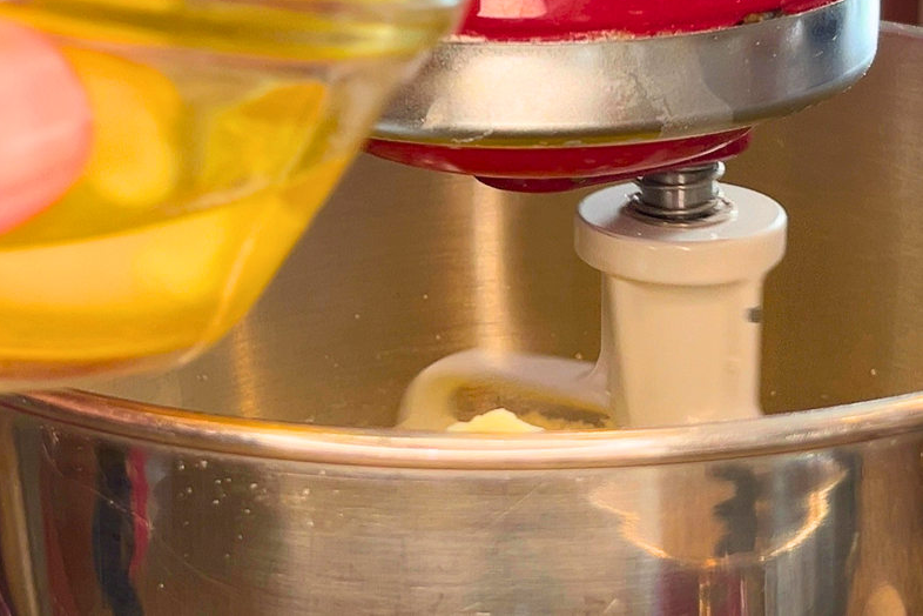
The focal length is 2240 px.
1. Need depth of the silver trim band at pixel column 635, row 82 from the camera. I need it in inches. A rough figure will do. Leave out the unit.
13
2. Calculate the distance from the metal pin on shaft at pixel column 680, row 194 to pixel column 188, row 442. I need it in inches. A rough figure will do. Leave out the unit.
5
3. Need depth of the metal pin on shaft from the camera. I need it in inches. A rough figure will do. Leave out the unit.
15
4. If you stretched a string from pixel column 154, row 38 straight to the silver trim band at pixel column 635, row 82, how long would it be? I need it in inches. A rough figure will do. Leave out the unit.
5
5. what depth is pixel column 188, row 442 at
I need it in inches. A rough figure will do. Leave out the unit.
12
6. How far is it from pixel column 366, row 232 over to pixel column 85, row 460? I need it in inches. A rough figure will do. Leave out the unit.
7
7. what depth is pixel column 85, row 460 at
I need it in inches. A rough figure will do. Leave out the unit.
12
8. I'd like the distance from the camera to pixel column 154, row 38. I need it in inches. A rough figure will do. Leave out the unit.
9
